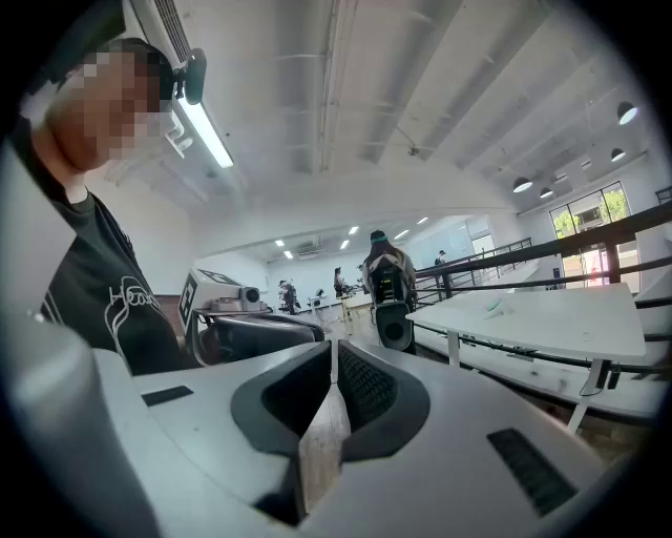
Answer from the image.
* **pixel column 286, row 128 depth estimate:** 6.0 feet
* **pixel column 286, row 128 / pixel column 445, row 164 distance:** 13.1 feet
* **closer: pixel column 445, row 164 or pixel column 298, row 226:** Pixel column 298, row 226
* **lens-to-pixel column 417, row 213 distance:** 10.2 feet
